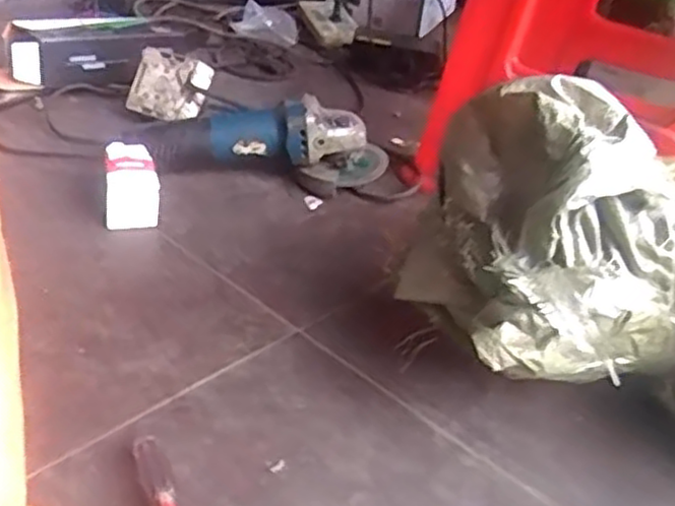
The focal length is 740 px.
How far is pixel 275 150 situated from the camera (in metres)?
0.833

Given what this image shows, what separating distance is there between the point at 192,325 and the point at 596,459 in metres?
0.332

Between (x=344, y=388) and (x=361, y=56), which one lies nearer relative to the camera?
(x=344, y=388)

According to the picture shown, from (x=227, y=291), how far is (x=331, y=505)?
24.5 cm

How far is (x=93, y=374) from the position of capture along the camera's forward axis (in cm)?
56.2

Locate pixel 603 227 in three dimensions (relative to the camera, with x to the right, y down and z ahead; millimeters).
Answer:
(179, -18, 505)

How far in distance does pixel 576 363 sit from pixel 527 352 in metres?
0.040

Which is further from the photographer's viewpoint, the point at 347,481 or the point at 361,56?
the point at 361,56

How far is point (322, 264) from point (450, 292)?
188 millimetres

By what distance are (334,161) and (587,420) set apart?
417 mm

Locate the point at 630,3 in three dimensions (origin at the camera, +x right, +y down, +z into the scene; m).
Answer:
(0.632, -0.540, 1.612)

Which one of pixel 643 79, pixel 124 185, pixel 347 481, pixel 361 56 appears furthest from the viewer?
pixel 361 56

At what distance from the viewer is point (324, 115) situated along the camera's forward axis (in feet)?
2.770

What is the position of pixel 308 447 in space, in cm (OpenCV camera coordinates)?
(-2.1, 13.8, 52.4)

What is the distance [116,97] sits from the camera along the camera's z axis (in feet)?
3.308

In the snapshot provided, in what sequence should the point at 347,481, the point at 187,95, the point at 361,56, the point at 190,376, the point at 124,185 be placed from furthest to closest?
the point at 361,56
the point at 187,95
the point at 124,185
the point at 190,376
the point at 347,481

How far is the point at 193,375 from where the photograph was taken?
1.868 feet

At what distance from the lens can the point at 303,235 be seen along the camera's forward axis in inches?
30.49

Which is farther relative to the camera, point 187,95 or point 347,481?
point 187,95

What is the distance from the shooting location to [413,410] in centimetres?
56.9

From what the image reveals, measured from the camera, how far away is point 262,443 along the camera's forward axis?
51.9cm

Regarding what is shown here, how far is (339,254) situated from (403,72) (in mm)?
583

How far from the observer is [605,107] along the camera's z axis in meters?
0.490
